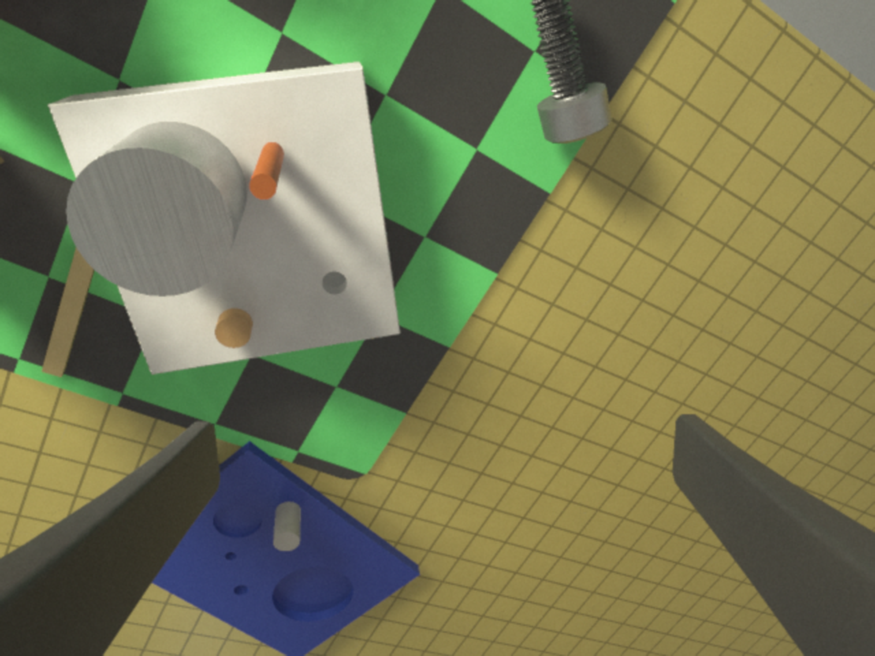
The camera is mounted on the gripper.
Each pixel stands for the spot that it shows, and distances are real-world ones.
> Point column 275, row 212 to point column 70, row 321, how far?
About 119mm
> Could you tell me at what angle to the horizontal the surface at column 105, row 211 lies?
About 0 degrees
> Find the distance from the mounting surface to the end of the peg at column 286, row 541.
About 24mm
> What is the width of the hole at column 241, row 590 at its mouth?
About 9mm
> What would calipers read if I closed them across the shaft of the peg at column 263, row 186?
About 9mm
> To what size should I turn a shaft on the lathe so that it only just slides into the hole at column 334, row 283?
About 12mm
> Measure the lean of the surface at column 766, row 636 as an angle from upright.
About 90 degrees
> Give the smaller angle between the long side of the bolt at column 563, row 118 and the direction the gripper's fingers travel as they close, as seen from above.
About 72 degrees
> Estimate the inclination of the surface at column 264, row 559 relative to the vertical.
About 90 degrees
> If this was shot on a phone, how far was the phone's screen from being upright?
About 60 degrees
